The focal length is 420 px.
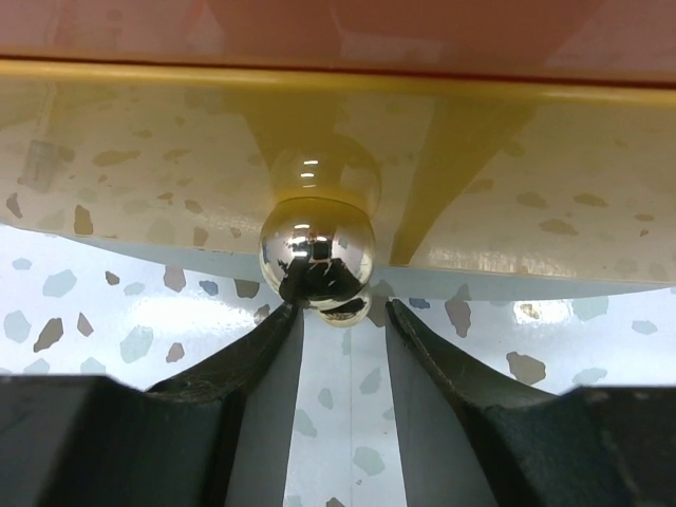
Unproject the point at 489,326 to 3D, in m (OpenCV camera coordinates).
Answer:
(0.072, 0.034, 0.208)

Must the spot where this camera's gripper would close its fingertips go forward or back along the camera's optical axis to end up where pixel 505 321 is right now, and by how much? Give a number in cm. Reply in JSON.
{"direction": "forward", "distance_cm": 5.8}

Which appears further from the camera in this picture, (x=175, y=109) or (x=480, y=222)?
(x=480, y=222)

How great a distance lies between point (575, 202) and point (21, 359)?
0.873ft

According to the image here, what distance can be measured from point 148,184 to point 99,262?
158mm

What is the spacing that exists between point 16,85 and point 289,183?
52mm

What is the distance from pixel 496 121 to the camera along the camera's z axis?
0.226 ft

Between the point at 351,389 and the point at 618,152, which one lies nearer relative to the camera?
the point at 618,152

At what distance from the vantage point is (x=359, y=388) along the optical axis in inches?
8.06

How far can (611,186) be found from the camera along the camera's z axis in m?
0.081

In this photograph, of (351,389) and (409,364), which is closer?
(409,364)

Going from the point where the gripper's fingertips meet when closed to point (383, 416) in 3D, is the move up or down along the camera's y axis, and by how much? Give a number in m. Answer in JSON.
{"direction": "down", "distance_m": 0.058}

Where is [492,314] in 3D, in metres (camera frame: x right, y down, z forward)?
(0.074, 0.027, 0.209)

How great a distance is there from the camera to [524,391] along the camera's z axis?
0.230 ft

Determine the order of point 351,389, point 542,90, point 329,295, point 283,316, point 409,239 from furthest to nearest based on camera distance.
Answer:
point 351,389
point 283,316
point 409,239
point 329,295
point 542,90

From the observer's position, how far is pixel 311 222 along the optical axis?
3.26 inches

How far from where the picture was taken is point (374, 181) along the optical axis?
87 mm

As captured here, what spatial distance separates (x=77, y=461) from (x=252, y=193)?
0.071m

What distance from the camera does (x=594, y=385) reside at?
197 mm

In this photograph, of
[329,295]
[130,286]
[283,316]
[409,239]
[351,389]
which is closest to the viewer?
[329,295]

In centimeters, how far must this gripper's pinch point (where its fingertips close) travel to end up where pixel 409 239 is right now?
5.0

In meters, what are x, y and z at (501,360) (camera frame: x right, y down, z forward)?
(0.076, 0.050, 0.204)

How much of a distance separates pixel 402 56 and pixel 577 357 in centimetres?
19.2

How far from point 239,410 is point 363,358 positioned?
5.74 inches

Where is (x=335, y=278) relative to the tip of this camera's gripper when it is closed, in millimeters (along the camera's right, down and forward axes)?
(-1, -14, -66)

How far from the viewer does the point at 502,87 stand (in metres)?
0.063

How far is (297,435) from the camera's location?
0.201 metres
